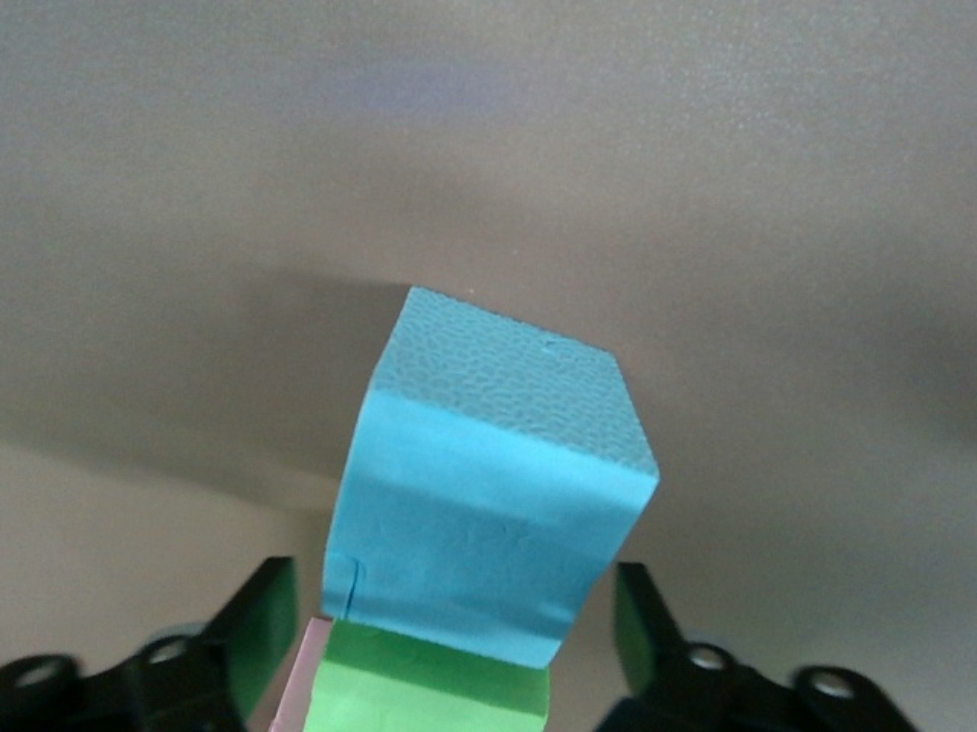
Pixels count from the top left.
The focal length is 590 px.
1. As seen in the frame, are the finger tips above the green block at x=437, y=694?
Yes
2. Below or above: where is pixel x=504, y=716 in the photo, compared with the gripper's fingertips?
Below
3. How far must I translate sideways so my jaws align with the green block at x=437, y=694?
Left by 0.3 centimetres
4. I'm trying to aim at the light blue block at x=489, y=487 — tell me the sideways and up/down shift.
Right by 1.0 centimetres, up by 4.5 centimetres
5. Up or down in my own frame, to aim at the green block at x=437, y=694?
Down
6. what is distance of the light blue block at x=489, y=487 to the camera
11.1 centimetres
